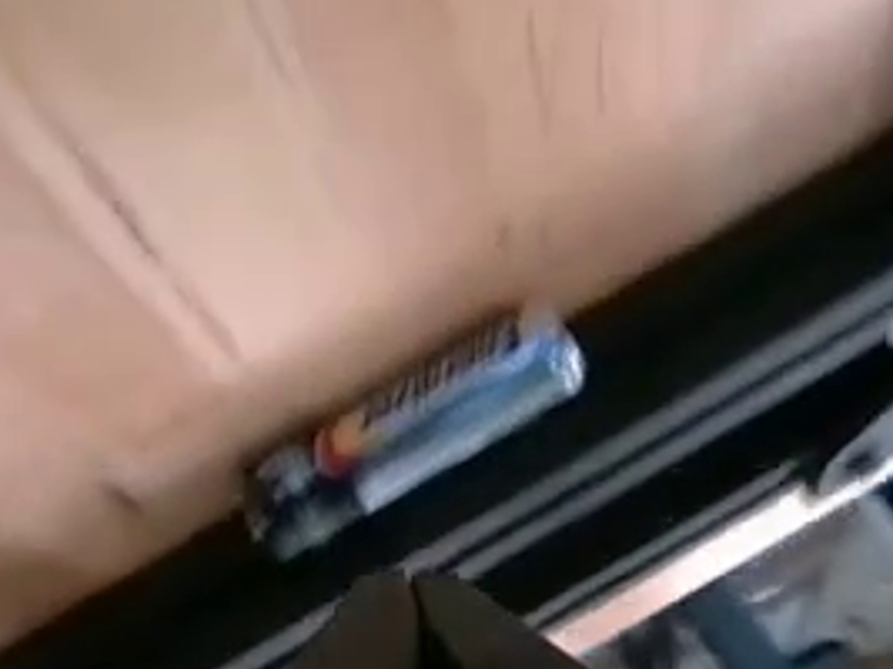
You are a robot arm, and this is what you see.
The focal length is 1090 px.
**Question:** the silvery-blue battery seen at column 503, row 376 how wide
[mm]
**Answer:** 14

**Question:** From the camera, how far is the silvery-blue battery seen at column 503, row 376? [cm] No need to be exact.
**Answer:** 15

